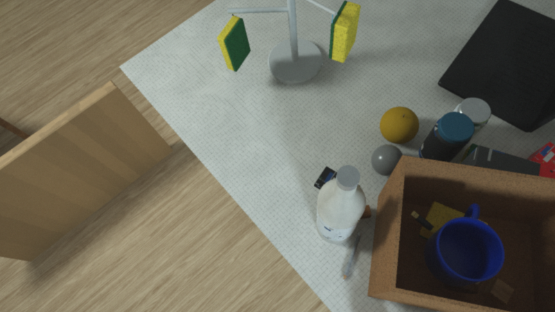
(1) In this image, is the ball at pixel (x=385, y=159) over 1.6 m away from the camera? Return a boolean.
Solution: false
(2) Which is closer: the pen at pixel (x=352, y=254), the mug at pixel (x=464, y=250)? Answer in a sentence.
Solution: Depth-wise, of the pen at pixel (x=352, y=254) and the mug at pixel (x=464, y=250), the nearer is the mug.
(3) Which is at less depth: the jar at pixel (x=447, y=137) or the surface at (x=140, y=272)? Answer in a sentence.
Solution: Between the surface at (x=140, y=272) and the jar at pixel (x=447, y=137), the nearer to the camera turns out to be the jar at pixel (x=447, y=137).
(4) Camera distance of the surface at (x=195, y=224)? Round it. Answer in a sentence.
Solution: From the viewpoint of this photo, the surface at (x=195, y=224) is 1.64 m away.
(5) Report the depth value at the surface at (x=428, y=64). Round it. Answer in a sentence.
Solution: The camera is separated from the surface at (x=428, y=64) by 0.86 m.
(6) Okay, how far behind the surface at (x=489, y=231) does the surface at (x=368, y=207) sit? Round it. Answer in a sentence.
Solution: Measured from the camera, the surface at (x=368, y=207) sits behind the surface at (x=489, y=231) by 0.20 m.
